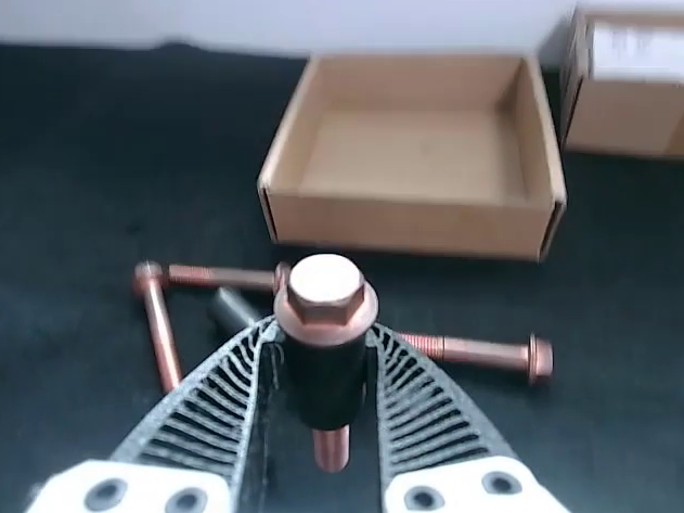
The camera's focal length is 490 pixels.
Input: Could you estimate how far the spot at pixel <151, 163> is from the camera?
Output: ~35.4 cm.
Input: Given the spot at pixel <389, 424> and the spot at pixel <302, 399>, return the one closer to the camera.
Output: The spot at pixel <389, 424>.
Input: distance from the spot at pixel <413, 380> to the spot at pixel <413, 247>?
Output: ~17.5 cm.
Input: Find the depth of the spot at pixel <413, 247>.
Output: ~27.6 cm.
